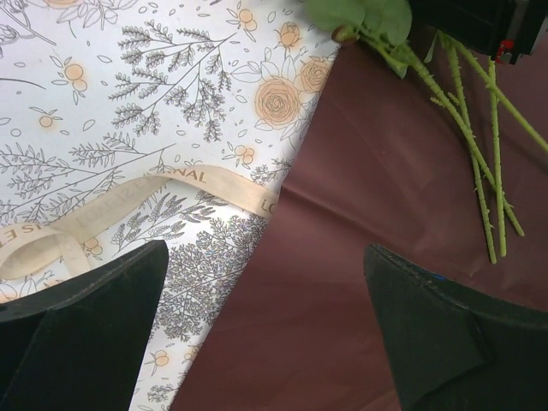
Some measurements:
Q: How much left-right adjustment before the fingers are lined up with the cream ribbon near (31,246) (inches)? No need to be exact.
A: 7 in to the left, more or less.
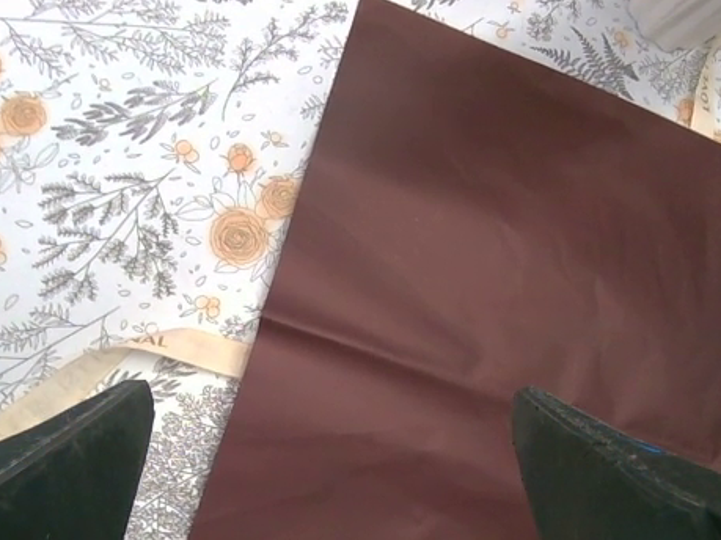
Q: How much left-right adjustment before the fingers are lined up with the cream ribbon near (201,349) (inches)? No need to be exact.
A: 3 in to the left, more or less.
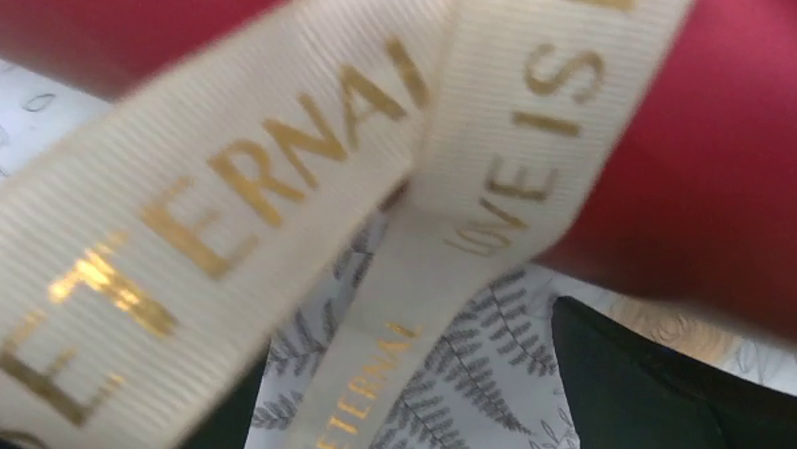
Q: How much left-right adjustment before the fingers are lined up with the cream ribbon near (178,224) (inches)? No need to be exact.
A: 1 in to the left, more or less.
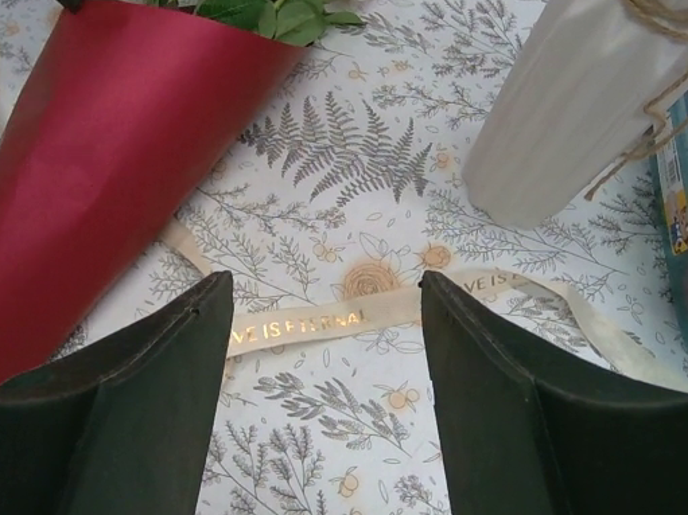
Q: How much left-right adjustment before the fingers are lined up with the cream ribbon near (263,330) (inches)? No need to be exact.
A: 2 in to the left, more or less.
